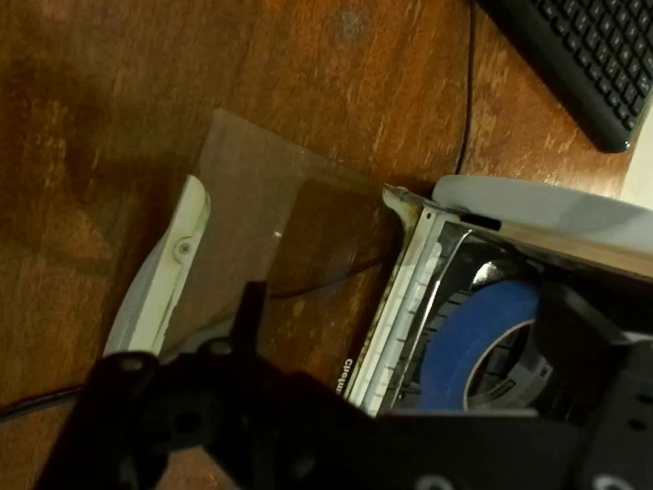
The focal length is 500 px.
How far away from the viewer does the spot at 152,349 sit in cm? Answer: 27.2 centimetres.
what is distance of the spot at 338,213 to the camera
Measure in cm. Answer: 34.6 centimetres.
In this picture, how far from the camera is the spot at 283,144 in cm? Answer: 31.3 centimetres.
